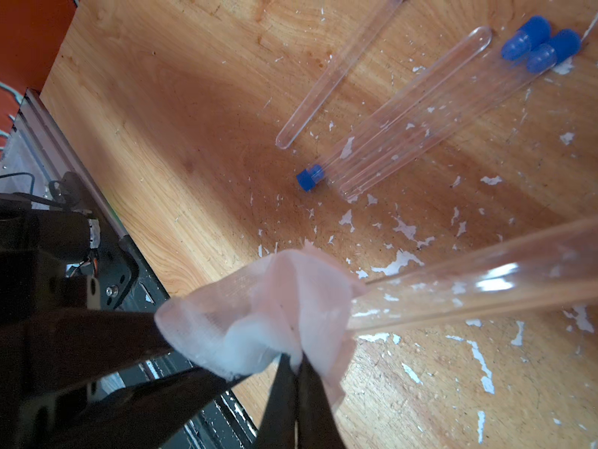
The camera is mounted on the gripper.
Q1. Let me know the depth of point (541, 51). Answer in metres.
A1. 0.153 metres

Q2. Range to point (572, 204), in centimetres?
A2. 15.4 centimetres

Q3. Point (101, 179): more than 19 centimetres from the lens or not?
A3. yes

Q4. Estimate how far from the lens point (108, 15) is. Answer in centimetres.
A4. 34.9 centimetres

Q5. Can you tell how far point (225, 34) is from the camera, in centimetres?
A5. 26.5 centimetres

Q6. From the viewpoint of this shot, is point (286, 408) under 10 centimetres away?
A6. yes

